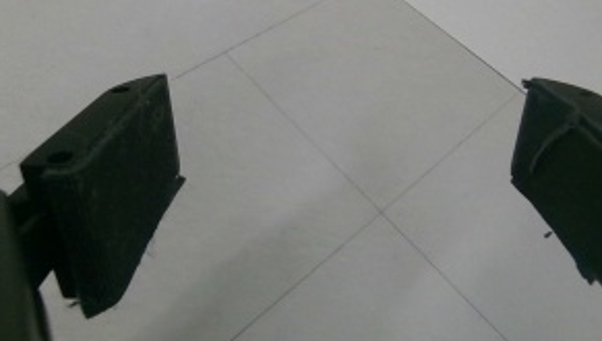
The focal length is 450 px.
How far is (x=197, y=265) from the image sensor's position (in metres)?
0.143

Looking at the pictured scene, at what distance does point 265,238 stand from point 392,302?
4.5 centimetres

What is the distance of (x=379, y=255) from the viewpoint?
0.148 m

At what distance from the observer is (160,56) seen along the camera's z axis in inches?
7.17

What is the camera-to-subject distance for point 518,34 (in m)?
0.205

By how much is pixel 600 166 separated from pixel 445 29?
145 millimetres

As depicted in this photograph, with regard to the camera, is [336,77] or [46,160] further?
[336,77]

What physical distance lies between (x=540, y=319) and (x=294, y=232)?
0.083 meters

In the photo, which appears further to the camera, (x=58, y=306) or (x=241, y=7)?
(x=241, y=7)

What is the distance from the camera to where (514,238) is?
0.155 meters

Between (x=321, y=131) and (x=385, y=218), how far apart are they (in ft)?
0.134

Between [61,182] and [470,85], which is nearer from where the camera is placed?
[61,182]

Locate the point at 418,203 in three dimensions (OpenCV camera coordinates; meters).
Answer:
(0.042, 0.012, 0.159)

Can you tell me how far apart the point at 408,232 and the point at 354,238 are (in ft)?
0.062

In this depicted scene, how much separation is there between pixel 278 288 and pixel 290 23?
0.116 metres

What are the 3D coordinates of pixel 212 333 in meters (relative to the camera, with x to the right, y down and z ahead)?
(-0.026, 0.047, 0.133)

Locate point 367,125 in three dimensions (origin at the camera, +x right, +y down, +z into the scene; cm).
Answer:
(2.6, -1.8, 17.4)

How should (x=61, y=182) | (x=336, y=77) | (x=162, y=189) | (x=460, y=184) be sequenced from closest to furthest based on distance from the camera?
1. (x=61, y=182)
2. (x=162, y=189)
3. (x=460, y=184)
4. (x=336, y=77)

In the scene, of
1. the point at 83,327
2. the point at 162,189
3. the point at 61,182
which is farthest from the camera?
the point at 83,327

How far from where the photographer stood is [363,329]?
137mm

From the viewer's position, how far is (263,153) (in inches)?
6.46

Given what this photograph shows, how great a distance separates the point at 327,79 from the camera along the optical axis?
0.183 metres

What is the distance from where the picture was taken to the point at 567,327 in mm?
141
